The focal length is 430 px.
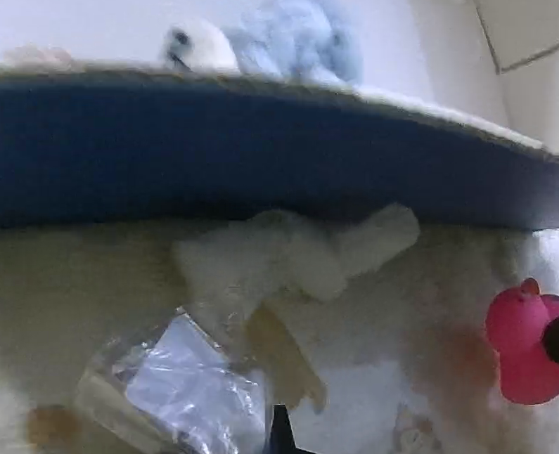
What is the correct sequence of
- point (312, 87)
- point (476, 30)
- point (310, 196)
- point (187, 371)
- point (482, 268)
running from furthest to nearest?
point (476, 30) → point (482, 268) → point (310, 196) → point (187, 371) → point (312, 87)

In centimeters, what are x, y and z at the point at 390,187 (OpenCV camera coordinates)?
(3.1, -1.2, 12.0)

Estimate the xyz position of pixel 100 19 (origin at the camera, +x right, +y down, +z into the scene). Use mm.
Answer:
(-78, -99, 172)

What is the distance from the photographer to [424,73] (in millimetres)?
235

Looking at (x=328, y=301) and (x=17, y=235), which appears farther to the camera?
(x=328, y=301)

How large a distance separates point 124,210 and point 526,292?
15.3 cm

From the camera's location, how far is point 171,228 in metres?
0.158

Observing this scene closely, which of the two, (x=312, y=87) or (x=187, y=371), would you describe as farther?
(x=187, y=371)

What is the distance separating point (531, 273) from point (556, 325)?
0.094 m

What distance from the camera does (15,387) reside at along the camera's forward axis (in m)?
0.114

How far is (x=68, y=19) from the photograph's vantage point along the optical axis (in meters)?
0.167

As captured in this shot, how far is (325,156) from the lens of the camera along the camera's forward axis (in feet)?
0.293

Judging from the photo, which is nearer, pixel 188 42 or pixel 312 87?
pixel 312 87

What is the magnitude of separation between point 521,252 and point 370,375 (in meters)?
0.134

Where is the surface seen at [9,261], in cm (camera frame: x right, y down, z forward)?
(-9.5, 0.9, 13.2)

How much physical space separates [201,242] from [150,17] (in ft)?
0.383

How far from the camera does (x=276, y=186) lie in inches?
4.50

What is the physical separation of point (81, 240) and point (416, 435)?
0.496 feet

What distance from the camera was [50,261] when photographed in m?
0.137

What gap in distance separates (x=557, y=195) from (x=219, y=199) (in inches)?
4.34

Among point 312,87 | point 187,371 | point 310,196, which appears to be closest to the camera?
point 312,87

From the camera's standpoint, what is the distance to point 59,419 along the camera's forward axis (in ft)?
0.377

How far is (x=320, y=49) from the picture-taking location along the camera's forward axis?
0.543ft
